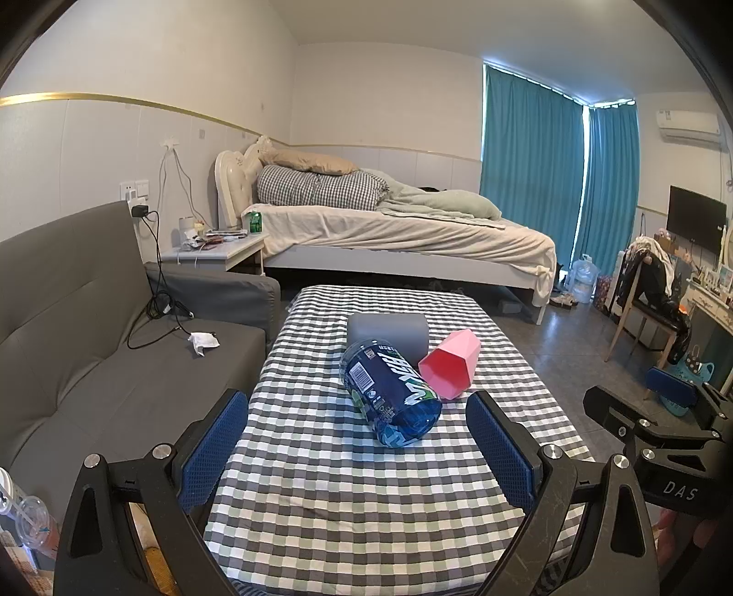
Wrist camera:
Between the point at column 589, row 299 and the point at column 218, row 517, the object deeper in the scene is the point at column 589, row 299.
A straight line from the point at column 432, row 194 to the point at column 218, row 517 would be two hundred fifteen centimetres long.
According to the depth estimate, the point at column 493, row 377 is thirty-six centimetres from the camera.
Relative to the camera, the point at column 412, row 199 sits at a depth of one hundred ninety-one centimetres.
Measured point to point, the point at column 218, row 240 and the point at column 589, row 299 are three hundred eight centimetres apart.
